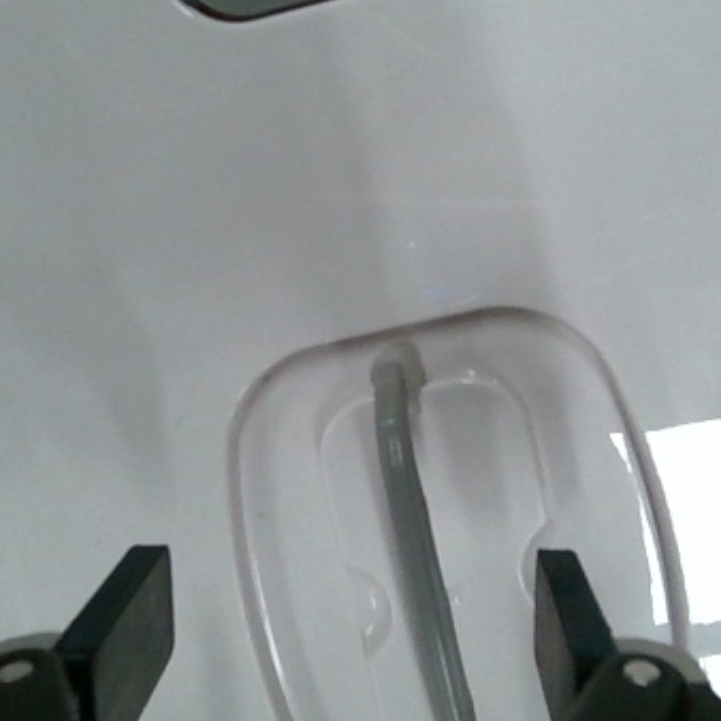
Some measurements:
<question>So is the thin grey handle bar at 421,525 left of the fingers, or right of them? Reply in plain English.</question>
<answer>To reach the thin grey handle bar at 421,525, the hand has to go right.</answer>
